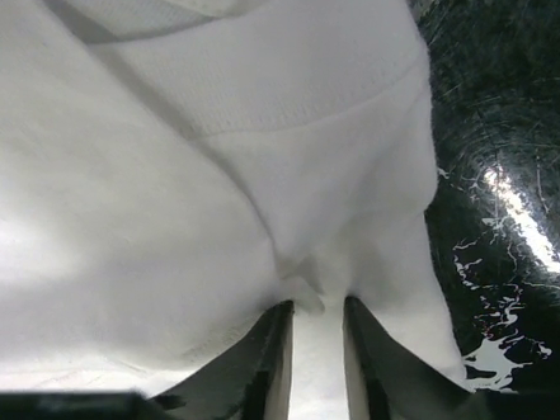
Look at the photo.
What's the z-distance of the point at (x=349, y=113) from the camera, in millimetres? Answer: 108 millimetres
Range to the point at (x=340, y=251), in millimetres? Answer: 136 millimetres
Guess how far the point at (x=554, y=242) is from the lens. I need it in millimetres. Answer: 134 millimetres
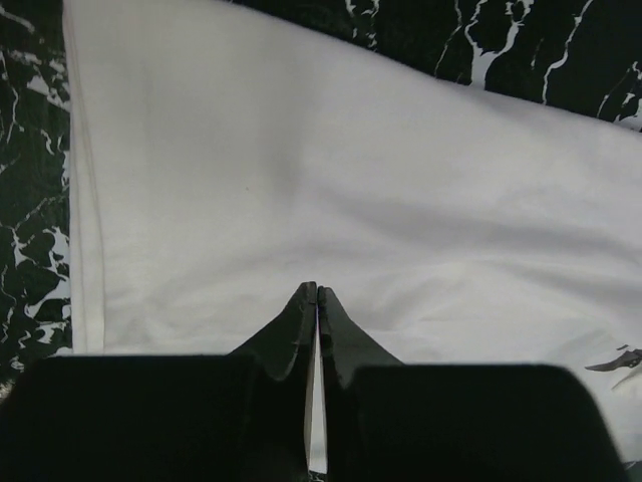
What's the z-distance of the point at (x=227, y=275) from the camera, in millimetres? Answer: 199 millimetres
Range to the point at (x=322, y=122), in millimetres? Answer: 165 millimetres
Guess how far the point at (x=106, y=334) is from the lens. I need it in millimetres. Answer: 208 millimetres
